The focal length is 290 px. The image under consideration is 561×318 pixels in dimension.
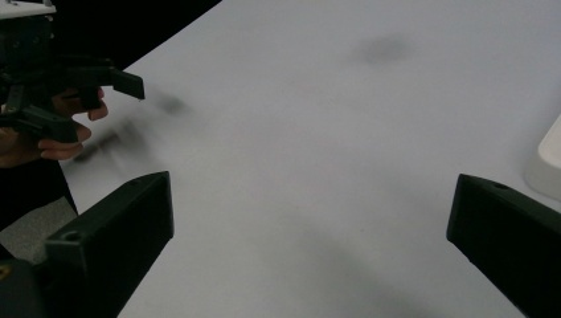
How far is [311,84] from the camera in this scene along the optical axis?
0.312 m

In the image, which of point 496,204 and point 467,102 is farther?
point 467,102

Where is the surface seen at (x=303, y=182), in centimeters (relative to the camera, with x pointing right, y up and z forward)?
(1.9, -1.9, 23.5)

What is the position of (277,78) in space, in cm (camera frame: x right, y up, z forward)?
(-0.3, 9.5, 34.2)

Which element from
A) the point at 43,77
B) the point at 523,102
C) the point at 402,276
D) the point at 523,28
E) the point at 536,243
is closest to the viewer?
the point at 536,243

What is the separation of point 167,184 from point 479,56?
28.7 centimetres

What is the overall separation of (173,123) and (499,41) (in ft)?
1.152

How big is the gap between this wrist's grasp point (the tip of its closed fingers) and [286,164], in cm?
14.0

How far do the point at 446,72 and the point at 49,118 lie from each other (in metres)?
0.345

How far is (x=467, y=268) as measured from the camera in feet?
0.523

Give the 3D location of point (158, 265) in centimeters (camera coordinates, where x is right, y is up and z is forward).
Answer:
(-9.9, -8.7, 23.2)

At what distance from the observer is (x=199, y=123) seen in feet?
1.114

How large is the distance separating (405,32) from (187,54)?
1.113 ft

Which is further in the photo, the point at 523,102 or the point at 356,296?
the point at 523,102

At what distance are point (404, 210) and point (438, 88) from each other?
12.3 centimetres

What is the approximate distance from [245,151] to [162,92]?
8.74 inches

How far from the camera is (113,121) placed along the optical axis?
1.379 feet

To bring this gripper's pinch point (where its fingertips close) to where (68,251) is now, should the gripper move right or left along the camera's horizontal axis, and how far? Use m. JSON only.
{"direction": "left", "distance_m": 0.051}

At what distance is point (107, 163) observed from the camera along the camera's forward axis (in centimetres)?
35.4

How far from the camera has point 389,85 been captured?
270 millimetres

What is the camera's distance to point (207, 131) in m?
0.324

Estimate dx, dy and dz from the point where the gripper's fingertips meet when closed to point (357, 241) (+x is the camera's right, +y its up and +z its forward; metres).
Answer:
(0.043, -0.048, 0.077)

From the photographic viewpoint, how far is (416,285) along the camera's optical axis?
163 mm

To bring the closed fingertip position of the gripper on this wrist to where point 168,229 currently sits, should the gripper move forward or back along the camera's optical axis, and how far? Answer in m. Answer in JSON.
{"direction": "back", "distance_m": 0.020}

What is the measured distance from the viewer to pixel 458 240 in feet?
0.294

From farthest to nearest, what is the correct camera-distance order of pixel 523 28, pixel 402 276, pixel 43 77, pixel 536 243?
1. pixel 43 77
2. pixel 523 28
3. pixel 402 276
4. pixel 536 243

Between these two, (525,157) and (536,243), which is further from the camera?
(525,157)
